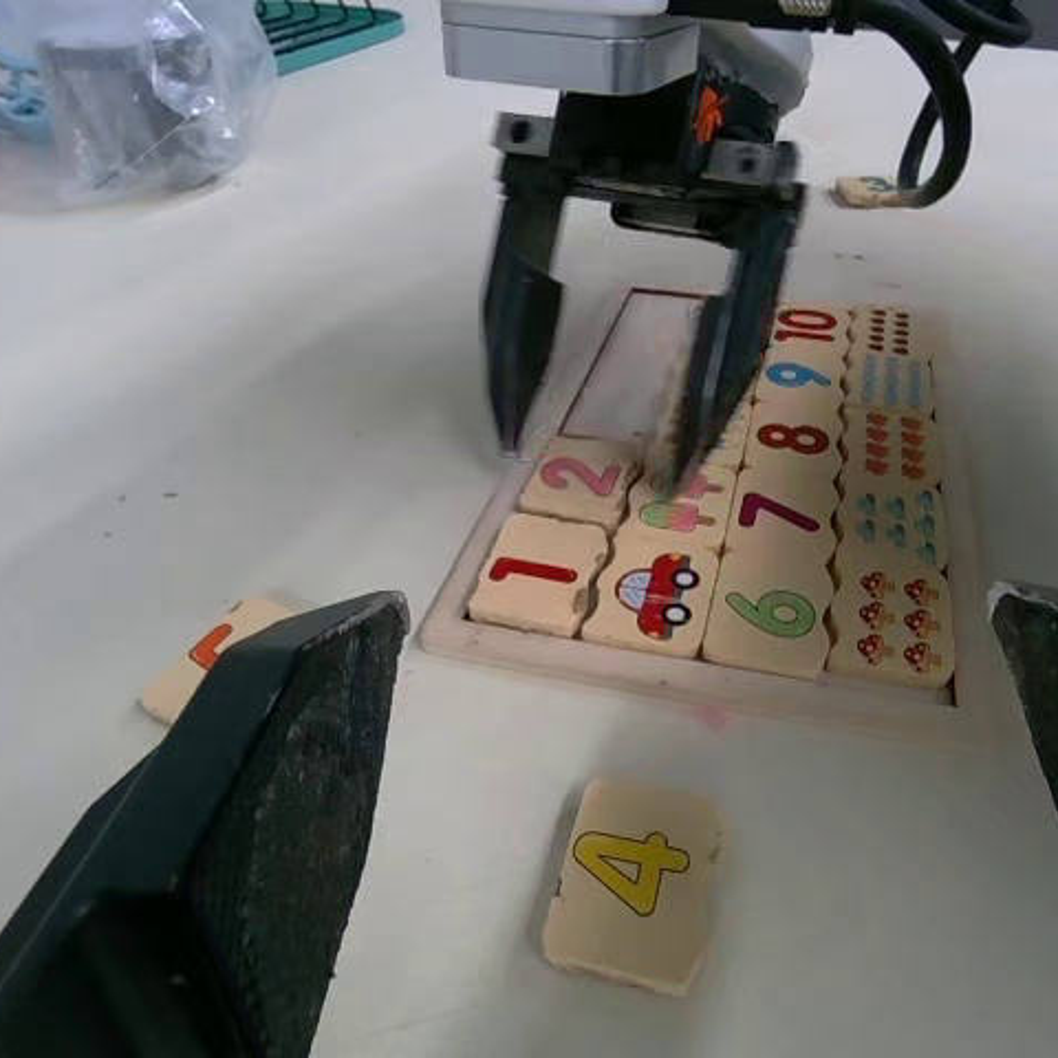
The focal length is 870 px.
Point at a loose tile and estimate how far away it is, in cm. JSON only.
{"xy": [635, 876], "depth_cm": 15.5}
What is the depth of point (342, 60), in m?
0.629
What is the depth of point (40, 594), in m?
0.211
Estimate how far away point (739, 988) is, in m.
0.144
